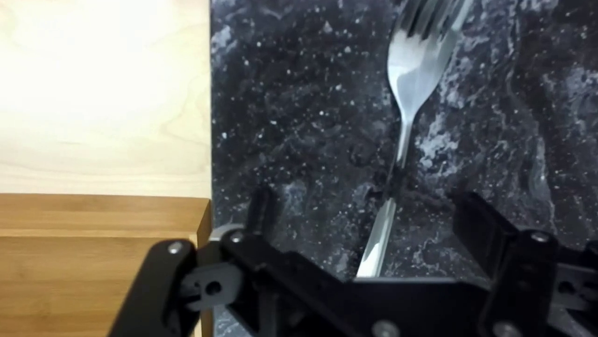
> From the camera's point of view, how much farther is the fork at pixel (413,84) than point (356,321)? A rough figure will do. Say it as you would aloud.
seven centimetres
> Range to point (387,102)? A rough figure will do. Say it as you would aloud.
fifteen centimetres
> What is the direct line distance between point (563,182) and the fork at pixel (413,84)? A rough figure will do. Say it as you would aloud.
ten centimetres
> Straight-line distance, point (469,157) to point (343,235)? A rough figure will do. Say it as you would aloud.
seven centimetres
> Quick one: depth of point (469,157)? A rough figure will do. Say it as you would aloud.
sixteen centimetres
> Find the distance between point (563,182) and the camera. A rough figure will do. Say it as you would aloud.
seventeen centimetres
